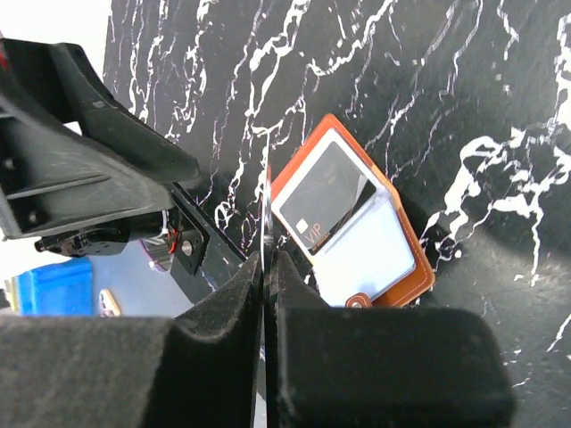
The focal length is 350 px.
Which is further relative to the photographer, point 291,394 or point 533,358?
point 533,358

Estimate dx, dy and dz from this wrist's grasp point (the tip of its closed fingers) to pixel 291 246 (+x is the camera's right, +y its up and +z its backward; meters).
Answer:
(0.013, -0.011, -0.182)

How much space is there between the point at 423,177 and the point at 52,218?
0.229 metres

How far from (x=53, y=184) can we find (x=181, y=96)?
0.273 metres

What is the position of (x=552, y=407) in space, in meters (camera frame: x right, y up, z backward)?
(0.156, -0.111, -0.203)

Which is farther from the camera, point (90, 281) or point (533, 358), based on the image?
point (90, 281)

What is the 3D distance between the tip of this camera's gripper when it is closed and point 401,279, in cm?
10.4

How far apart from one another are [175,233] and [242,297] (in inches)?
15.82

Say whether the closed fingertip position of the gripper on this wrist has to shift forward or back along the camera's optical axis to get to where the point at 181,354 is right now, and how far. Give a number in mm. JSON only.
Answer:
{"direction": "back", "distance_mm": 117}

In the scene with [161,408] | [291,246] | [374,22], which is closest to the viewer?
[161,408]

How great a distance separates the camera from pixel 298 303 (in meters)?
0.087

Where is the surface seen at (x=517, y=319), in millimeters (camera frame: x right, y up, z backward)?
(139, -62, -209)

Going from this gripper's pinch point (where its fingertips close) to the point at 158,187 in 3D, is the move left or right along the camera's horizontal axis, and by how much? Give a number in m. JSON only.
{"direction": "left", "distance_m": 0.062}

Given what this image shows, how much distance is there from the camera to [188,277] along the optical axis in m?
0.473

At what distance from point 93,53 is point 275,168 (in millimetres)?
443

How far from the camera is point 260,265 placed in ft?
0.402

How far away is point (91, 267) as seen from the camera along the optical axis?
0.763 m

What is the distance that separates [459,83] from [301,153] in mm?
129

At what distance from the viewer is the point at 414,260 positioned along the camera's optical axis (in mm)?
207

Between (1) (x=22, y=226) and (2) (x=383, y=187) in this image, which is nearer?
(1) (x=22, y=226)

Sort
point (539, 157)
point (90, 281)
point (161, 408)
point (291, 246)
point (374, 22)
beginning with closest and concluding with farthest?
point (161, 408) < point (539, 157) < point (374, 22) < point (291, 246) < point (90, 281)

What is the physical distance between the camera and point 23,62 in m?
0.203

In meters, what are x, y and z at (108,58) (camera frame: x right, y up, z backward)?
(-0.284, 0.254, -0.555)

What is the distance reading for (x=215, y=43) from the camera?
367 millimetres

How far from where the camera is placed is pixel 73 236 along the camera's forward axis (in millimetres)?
367

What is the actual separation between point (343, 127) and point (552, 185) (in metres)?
0.141

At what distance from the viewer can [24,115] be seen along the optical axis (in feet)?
0.545
